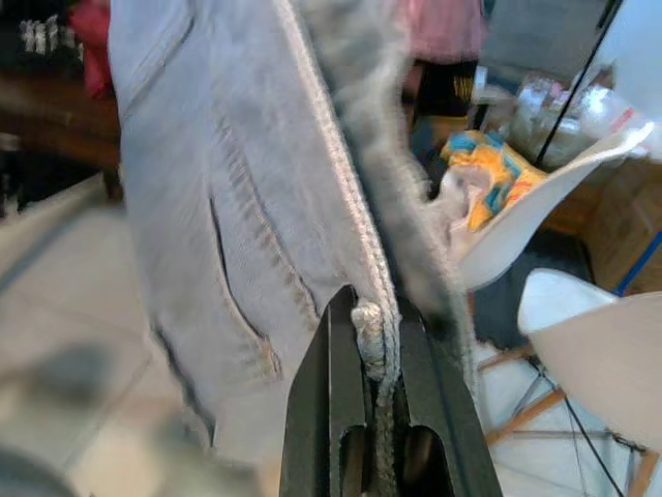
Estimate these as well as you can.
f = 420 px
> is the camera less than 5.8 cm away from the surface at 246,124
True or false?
False.
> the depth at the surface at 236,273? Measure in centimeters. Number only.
17
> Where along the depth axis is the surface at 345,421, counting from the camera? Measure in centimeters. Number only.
7
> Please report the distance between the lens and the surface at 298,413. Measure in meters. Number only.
0.07
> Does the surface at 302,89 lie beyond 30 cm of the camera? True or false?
False.
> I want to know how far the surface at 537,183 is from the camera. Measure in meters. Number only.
0.65
